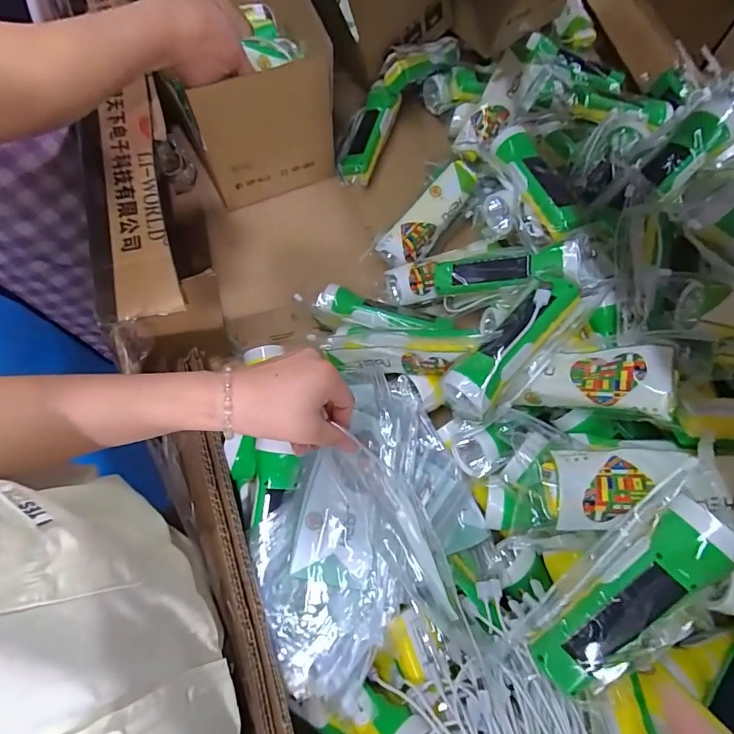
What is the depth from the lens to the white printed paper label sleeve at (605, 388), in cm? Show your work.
Edges: (525, 385), (675, 403)
Real span parallel to the image plane: about 14.4 cm
Apparent span = sqrt((675 - 525)^2 + (403 - 385)^2) = 151 px
Focal length: about 450 px
Depth = focal length * real span / apparent span = 450 * 14.4 / 151 = 42.9 cm
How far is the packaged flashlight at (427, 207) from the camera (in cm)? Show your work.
Edges: (472, 170), (387, 263)
Real span parallel to the image plane: about 17.5 cm
Apparent span = sqrt((472 - 387)^2 + (263 - 170)^2) = 126 px
Depth = focal length * real span / apparent span = 450 * 17.5 / 126 = 62.5 cm
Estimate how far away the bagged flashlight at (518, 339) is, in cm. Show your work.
Edges: (563, 278), (452, 409)
Real span parallel to the image plane: about 17.6 cm
Apparent span = sqrt((563 - 452)^2 + (409 - 278)^2) = 172 px
Depth = focal length * real span / apparent span = 450 * 17.6 / 172 = 46.0 cm
